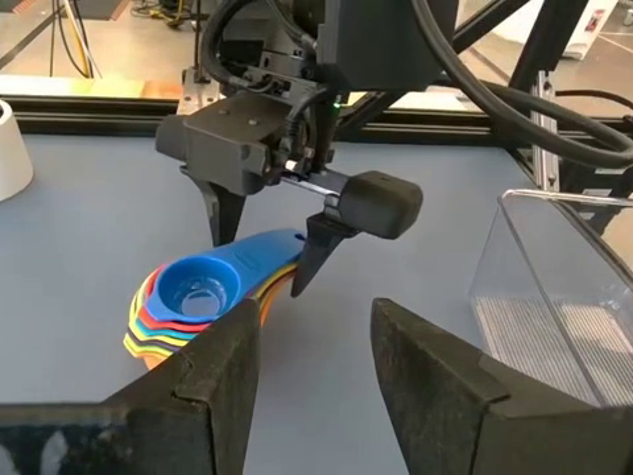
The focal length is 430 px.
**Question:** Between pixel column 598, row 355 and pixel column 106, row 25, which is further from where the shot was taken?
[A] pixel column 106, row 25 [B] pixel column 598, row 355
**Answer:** [A]

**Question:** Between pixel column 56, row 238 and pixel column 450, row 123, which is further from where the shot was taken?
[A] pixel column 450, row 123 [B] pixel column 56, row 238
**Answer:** [A]

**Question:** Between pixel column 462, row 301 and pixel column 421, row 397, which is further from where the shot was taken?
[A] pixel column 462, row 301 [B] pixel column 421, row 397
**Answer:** [A]

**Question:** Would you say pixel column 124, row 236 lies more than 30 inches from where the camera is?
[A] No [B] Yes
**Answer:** [A]

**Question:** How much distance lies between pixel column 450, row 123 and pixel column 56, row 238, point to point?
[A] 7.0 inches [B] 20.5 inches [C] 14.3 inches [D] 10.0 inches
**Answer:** [B]

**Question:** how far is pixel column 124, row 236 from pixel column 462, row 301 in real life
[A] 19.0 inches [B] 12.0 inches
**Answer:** [B]

